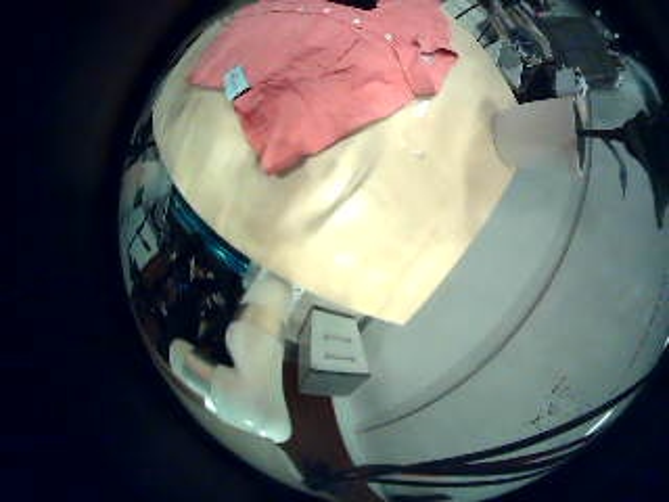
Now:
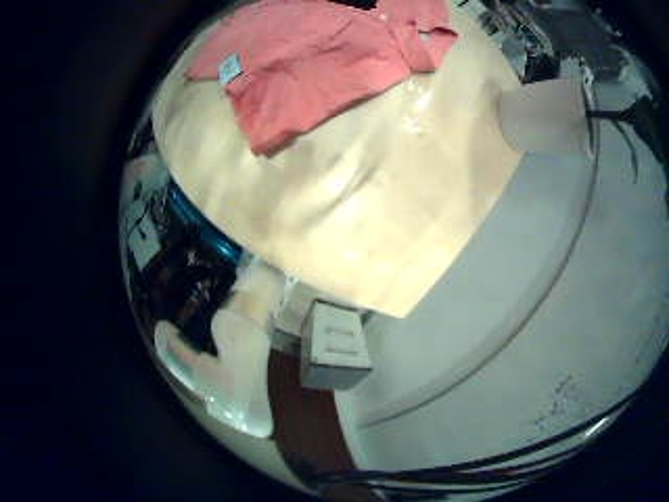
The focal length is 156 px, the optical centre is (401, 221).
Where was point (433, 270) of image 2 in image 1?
[431, 279]
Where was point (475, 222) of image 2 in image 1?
[471, 234]
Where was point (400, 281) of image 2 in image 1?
[400, 290]
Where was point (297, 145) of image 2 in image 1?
[306, 166]
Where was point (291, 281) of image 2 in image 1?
[298, 291]
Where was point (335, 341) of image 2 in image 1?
[333, 348]
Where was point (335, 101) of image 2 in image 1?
[342, 125]
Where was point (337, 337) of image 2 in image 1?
[335, 344]
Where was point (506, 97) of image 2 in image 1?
[502, 116]
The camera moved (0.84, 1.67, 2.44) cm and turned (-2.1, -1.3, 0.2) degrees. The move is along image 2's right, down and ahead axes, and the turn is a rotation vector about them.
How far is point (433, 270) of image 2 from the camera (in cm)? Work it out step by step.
Match in image 1: (431, 279)
Lens distortion: small
Corrected for the turn = (431, 279) rotated by (2.1, 1.3, -0.2) degrees = (434, 273)
Parallax in y = 273 - 270 = 3 px, too small to triangulate
Depth ~ 37.0 cm
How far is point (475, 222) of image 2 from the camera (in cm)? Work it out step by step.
Match in image 1: (471, 234)
Lens distortion: small
Corrected for the turn = (471, 234) rotated by (2.1, 1.3, -0.2) degrees = (475, 228)
Parallax in y = 228 - 222 = 6 px, too small to triangulate
Depth ~ 37.0 cm
